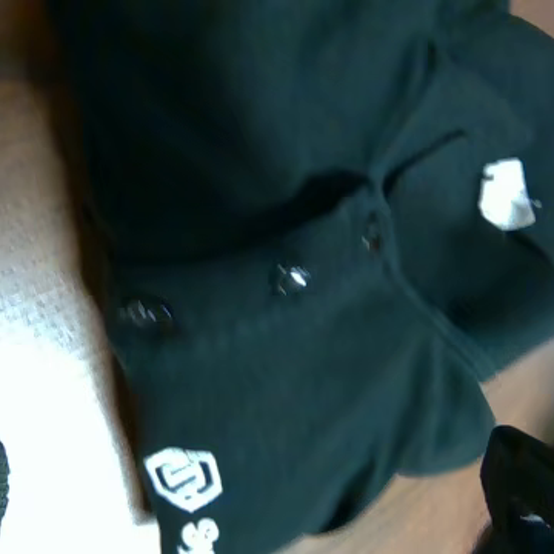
Operator: What width must the gripper clear to close on the white logo located at x=185, y=476? Measure in cm.
Robot: 2.0 centimetres
Operator: Find the real distance, not the image one, between the white logo located at x=185, y=476 and the garment located at x=325, y=299.
[A] 6.7 centimetres
[B] 10.5 centimetres
Robot: A
